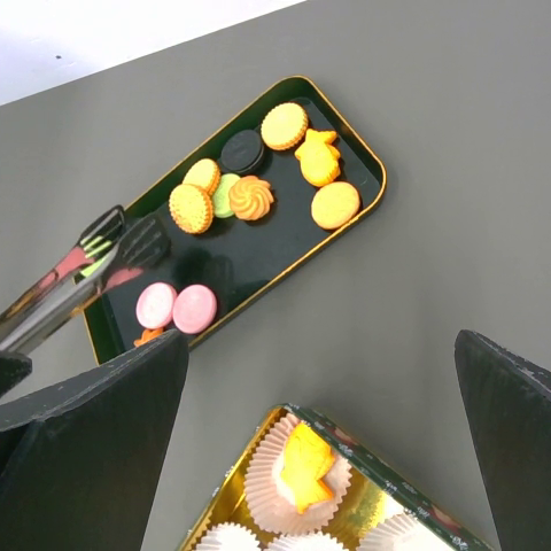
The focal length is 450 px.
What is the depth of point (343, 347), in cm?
35.3
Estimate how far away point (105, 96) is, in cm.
58.8
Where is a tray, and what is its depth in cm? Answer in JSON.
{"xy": [238, 258], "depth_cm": 41.8}
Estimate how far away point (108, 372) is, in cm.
10.3
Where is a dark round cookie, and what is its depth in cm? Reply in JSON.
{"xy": [243, 152], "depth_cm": 44.3}
